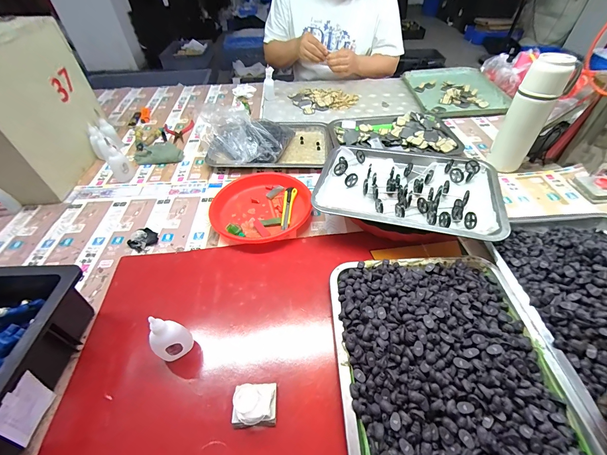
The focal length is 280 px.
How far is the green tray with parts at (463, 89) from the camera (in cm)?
90.4
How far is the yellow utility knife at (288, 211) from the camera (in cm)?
56.6
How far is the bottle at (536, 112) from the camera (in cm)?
55.9
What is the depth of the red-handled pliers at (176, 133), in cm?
82.0
